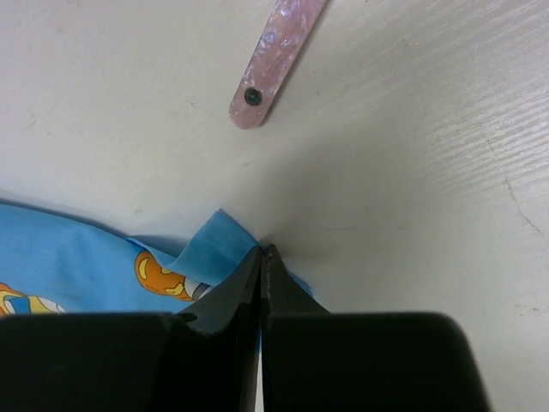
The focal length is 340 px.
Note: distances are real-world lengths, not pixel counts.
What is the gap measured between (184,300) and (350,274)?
78 millimetres

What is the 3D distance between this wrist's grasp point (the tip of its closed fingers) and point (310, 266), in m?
0.022

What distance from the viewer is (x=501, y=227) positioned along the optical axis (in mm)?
120

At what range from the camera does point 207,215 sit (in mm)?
149

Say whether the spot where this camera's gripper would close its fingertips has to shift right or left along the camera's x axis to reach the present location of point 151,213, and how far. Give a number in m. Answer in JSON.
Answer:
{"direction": "left", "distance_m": 0.053}

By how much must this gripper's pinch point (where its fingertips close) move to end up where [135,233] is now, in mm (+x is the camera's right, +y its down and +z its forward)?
(-64, -7, 17)

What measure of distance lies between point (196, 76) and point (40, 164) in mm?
95

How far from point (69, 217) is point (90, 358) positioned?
0.166m

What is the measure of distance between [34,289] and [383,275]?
182 mm

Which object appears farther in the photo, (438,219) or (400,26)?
(438,219)

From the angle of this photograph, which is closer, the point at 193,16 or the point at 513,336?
the point at 193,16

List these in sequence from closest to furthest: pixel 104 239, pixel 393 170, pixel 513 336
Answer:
pixel 393 170
pixel 513 336
pixel 104 239

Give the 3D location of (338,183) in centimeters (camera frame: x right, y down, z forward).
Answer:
(2.3, -0.9, 12.6)

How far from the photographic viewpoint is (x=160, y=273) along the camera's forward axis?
159mm

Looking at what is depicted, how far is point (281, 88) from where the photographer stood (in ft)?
0.373

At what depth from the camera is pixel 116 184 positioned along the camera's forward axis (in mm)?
153

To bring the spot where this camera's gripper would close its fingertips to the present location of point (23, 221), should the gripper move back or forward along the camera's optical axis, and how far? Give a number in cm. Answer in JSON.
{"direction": "forward", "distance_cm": 2.2}

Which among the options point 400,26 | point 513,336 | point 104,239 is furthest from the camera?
point 104,239

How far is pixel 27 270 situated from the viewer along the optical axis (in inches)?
7.02

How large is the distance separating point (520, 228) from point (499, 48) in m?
0.063

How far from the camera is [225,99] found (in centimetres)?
12.0

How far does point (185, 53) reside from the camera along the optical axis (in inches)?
4.50

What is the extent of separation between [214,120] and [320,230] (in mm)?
60

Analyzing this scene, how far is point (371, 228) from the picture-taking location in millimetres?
134

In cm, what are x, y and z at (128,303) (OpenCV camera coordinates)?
(-7.6, 4.9, 17.3)

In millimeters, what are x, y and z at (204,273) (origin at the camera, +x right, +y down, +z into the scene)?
(-32, 29, 151)

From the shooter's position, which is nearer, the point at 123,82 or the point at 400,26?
the point at 400,26
